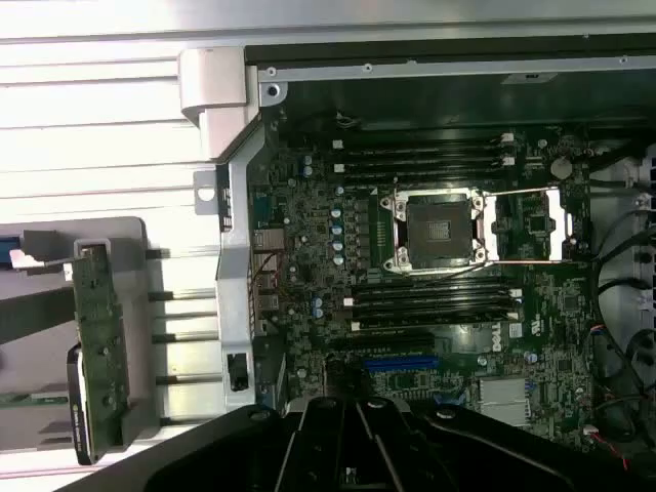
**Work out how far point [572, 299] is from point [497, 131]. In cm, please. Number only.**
16.8

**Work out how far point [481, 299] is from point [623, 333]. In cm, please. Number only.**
15.1

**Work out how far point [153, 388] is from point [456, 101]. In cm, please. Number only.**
35.6

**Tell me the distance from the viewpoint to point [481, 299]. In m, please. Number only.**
0.362

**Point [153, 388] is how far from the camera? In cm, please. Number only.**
37.4

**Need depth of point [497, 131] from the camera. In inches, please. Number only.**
14.0

